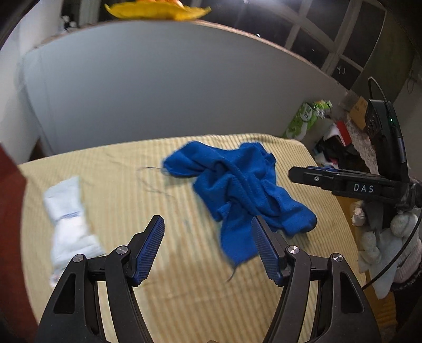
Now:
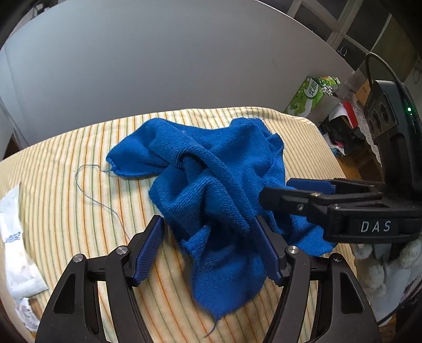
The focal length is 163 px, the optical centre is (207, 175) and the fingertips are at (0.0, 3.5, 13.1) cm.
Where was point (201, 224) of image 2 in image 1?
[225, 202]
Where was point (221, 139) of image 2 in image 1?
[234, 156]
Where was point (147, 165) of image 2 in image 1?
[190, 169]
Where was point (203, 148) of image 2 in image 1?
[227, 159]
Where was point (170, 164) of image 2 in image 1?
[207, 168]
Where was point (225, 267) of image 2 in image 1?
[240, 230]
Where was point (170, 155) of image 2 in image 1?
[209, 162]
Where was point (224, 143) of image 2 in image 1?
[236, 158]
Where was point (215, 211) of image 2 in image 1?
[234, 194]
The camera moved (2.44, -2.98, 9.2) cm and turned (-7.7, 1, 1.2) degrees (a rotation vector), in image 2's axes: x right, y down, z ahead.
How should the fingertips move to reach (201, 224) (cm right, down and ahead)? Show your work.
Match in image 1: (225, 202)
Lens distortion: small
Corrected for the turn = (225, 202) rotated by (7.7, -1, -1.2) degrees = (222, 179)
Shift in y = 179 - 224 = -45 px
Pixels from centre = 179 - 175 = 4 px
Depth = (focal length * move down - pixels from centre * move ahead) / shift = (163 * (-2.98) - 4 * 9.2) / (-45) = (-485.74 - 36.8) / (-45) = -522.54 / (-45) = 11.6 cm
Right of the camera = (x - centre x) * depth / focal length = (201 - 207) * 11.6 / 163 = -0.4 cm
Down from the camera = (y - centre y) * depth / focal length = (224 - 175) * 11.6 / 163 = 3.5 cm
From the fingertips = (right, down, depth) - fingertips = (-0.4, 3.5, 11.6) - (0.0, 3.5, 13.1) = (-0.4, 0.0, -1.5) cm
Would closing now pinch that exact spot? yes
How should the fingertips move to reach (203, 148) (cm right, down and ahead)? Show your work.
Match in image 1: (227, 159)
Lens distortion: small
Corrected for the turn = (227, 159) rotated by (7.7, -1, -1.2) degrees = (224, 136)
Shift in x = 224 - 203 = 21 px
Pixels from centre = 224 - 207 = 17 px
Depth = (focal length * move right - pixels from centre * move ahead) / shift = (163 * 2.44 - 17 * 9.2) / 21 = (397.72 - 156.4) / 21 = 241.32 / 21 = 11.5 cm
Right of the camera = (x - centre x) * depth / focal length = (203 - 207) * 11.5 / 163 = -0.3 cm
Down from the camera = (y - centre y) * depth / focal length = (148 - 175) * 11.5 / 163 = -1.9 cm
From the fingertips = (right, down, depth) - fingertips = (-0.3, -1.9, 11.5) - (0.0, 3.5, 13.1) = (-0.3, -5.4, -1.6) cm
Would closing now pinch that exact spot? no
